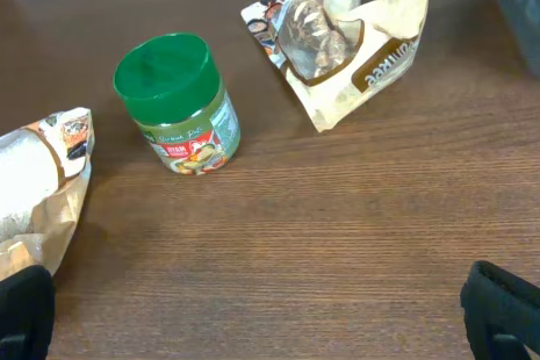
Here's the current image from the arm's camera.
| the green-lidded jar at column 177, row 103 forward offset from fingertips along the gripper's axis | 0.151 m |
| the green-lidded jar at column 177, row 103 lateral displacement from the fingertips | Left: 0.060 m |
